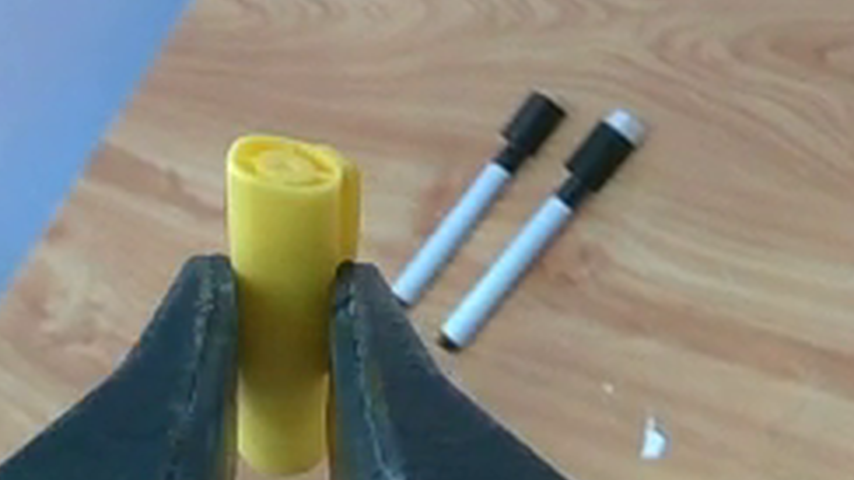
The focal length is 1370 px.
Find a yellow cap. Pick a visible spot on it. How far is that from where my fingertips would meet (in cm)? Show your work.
Where the fingertips would meet: pixel (239, 293), depth ≈ 14.9 cm
Yellow cap: pixel (295, 236), depth ≈ 13.7 cm
Ahead = object depth − fingertip depth = 13.7 − 14.9 = -1.2 cm
Right of the fingertips ≈ 0.6 cm
Down from the fingertips ≈ -0.7 cm
Distance = √(ahead² + right² + down²) = √((-1.2)² + 0.6² + (-0.7)²) = 1.5 cm
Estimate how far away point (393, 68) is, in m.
0.66
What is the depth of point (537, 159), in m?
0.54
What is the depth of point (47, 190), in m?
0.88
